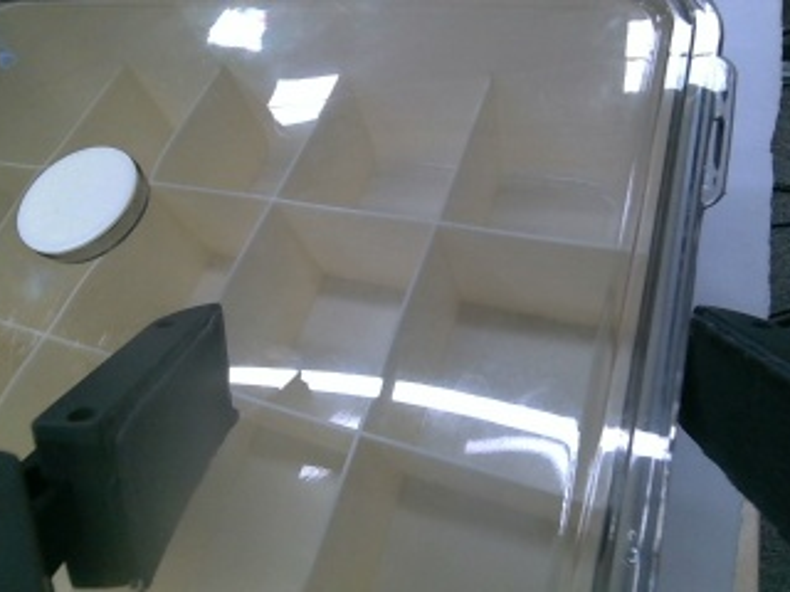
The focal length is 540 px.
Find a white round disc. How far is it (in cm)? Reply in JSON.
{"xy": [77, 205], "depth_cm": 14.1}
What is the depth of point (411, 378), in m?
0.16
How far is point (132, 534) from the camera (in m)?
0.06
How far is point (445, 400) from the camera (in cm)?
17.6
